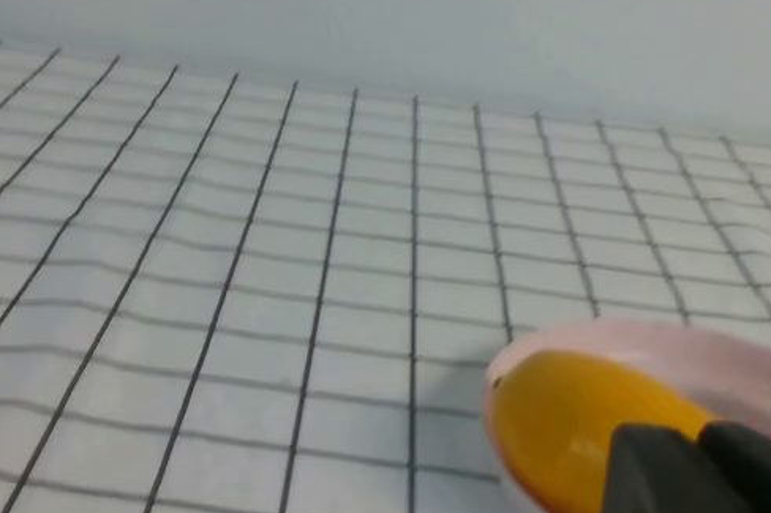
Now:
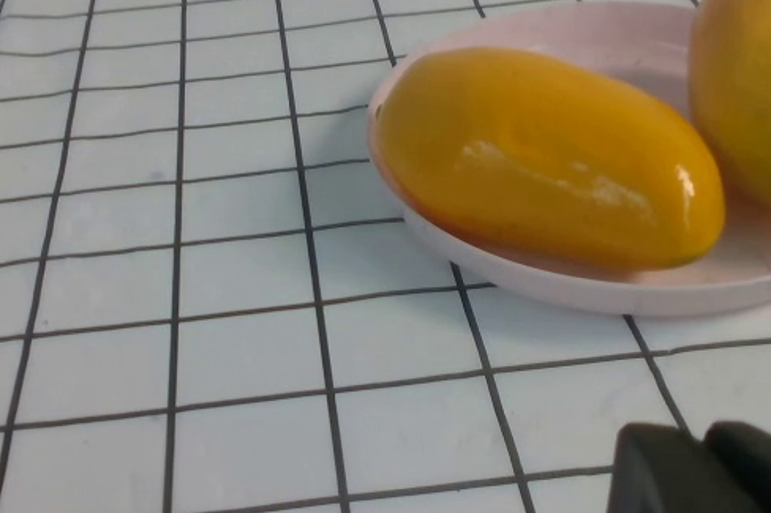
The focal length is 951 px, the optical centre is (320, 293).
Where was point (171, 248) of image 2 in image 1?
[287, 452]
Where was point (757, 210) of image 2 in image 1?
out of view
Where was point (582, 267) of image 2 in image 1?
out of view
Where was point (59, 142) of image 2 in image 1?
[205, 329]
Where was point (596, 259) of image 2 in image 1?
out of view
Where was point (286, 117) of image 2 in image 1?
[406, 357]
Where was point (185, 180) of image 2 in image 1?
[309, 392]
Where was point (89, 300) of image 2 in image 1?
[208, 481]
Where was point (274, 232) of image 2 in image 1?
[380, 461]
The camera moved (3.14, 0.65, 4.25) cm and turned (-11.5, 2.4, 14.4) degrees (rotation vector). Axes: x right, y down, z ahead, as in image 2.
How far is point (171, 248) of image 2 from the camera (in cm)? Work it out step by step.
Match in image 1: (287, 452)
Lens distortion: small
Without the rotation = (287, 452) rotated by (11.5, -2.4, -14.4) degrees = (264, 270)
Shift in x = 264 - 171 = 93 px
Pixels from centre = 264 - 320 = -56 px
Depth = (focal length * move right - pixels from centre * move ahead) / shift = (951 * 3.14 - (-56) * 4.25) / 93 = (2986.14 - (-238)) / 93 = 3224.14 / 93 = 34.7 cm
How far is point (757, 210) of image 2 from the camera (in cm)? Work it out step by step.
Match in image 1: out of view, so can't triangulate
Depth by eye: about 32.5 cm
